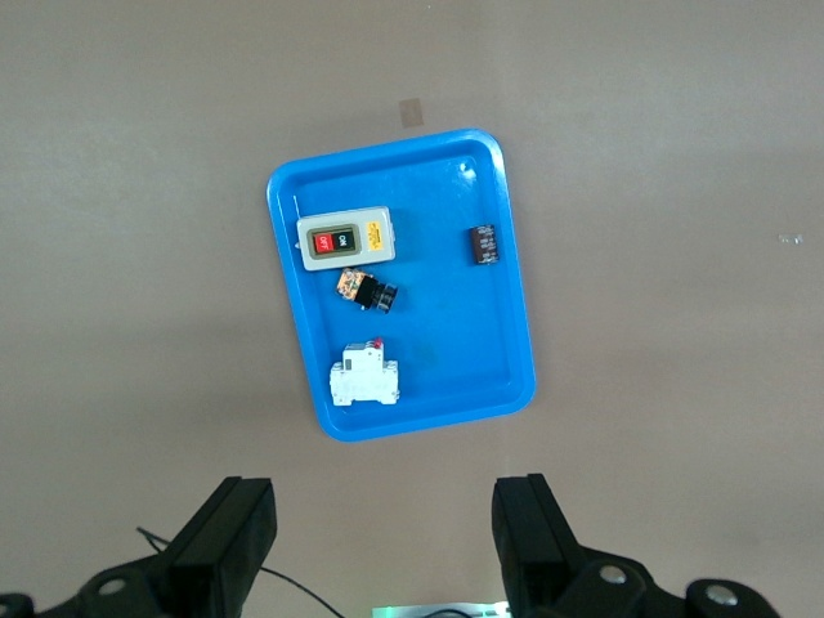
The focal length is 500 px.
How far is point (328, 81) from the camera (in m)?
0.552
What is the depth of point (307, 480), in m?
0.645
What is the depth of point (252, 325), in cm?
60.4
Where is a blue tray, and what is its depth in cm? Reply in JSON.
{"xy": [453, 331], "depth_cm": 61.0}
